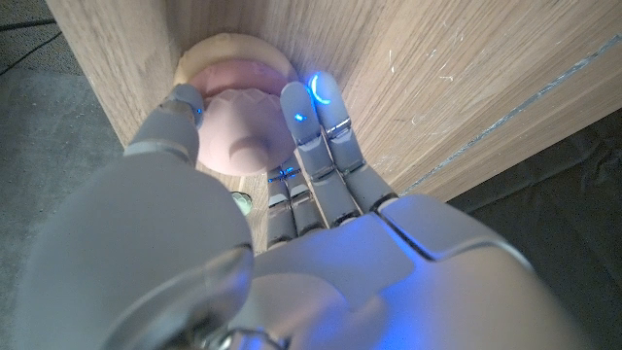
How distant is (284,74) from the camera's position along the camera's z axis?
14.4 centimetres

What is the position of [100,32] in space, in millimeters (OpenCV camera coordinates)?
(-115, -76, 122)

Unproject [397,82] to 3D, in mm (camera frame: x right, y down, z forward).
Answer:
(87, -85, 205)

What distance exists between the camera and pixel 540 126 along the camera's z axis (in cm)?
35.7

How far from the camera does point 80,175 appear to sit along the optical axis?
0.835 meters

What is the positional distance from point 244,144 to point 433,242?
106mm

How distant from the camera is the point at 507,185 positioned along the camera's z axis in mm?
515

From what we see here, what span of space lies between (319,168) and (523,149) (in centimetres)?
52.2

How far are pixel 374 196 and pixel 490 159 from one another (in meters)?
0.475

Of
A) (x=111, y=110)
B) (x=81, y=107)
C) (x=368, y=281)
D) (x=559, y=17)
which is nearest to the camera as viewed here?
(x=368, y=281)

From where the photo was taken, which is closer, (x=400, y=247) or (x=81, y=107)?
(x=400, y=247)

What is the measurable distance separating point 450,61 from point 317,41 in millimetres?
132

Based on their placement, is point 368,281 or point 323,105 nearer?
point 368,281

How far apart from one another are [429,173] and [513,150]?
0.553 feet

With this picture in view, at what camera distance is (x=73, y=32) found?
119mm

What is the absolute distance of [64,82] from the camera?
3.110ft

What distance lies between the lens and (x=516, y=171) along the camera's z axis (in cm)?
49.9

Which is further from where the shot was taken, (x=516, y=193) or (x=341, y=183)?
(x=516, y=193)

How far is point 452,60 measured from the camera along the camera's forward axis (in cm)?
19.9

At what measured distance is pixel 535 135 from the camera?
38.3 centimetres

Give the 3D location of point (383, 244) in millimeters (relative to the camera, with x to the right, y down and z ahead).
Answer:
(25, 19, 71)

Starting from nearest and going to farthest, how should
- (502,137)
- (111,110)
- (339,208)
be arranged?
(339,208)
(111,110)
(502,137)

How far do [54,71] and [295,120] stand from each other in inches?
56.41
